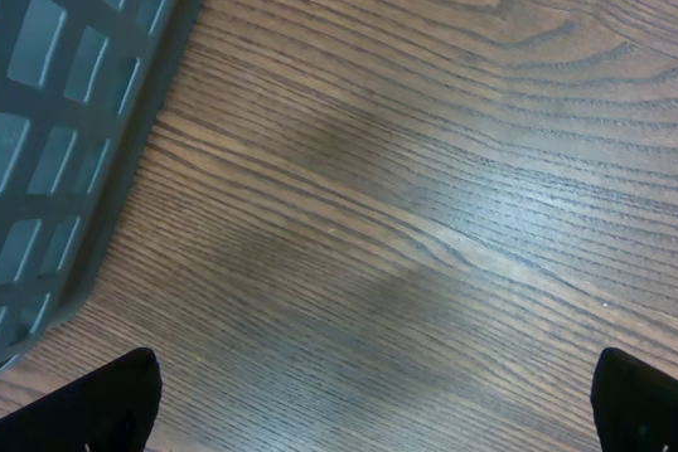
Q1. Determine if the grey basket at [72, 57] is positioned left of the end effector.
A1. Yes

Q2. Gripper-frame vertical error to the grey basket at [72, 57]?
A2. Up: 63mm

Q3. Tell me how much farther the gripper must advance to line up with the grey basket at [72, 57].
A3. 77mm

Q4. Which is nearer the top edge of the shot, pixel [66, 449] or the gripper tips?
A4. The gripper tips

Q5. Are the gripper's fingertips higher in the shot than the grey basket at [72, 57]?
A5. No

